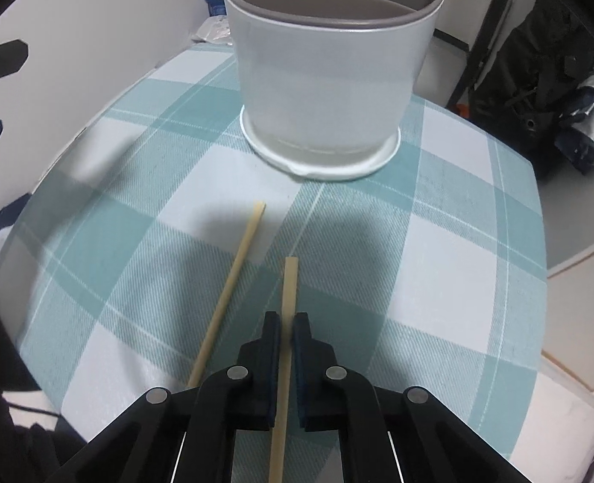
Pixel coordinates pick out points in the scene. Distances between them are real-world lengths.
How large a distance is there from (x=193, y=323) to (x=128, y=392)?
55 mm

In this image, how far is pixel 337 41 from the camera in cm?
7.9

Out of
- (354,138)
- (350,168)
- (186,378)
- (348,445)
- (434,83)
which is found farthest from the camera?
(434,83)

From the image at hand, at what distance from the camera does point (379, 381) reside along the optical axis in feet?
0.36

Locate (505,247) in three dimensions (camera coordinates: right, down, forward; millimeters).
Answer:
(152, 2, 147)

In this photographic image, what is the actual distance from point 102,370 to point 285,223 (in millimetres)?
133

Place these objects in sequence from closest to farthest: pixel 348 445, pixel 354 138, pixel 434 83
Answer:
1. pixel 348 445
2. pixel 354 138
3. pixel 434 83

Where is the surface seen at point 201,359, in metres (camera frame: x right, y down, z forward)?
(-0.044, 0.055, 0.109)

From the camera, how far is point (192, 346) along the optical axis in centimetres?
11.3

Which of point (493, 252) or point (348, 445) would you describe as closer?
point (348, 445)

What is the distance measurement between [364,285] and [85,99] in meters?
1.06

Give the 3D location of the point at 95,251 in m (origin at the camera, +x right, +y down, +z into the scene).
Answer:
(-0.125, 0.005, 0.129)

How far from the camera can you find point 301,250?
138mm

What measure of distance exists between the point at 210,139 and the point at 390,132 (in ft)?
0.39

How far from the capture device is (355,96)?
4.16 inches

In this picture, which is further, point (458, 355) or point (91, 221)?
point (91, 221)

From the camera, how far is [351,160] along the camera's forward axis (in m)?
0.15

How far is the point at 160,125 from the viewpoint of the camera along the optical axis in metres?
0.18

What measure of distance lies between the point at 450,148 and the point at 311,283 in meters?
0.17

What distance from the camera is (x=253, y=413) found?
0.202 ft

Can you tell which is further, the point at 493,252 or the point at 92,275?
the point at 493,252

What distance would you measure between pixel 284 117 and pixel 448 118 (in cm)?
17.9

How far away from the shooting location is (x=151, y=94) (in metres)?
0.20
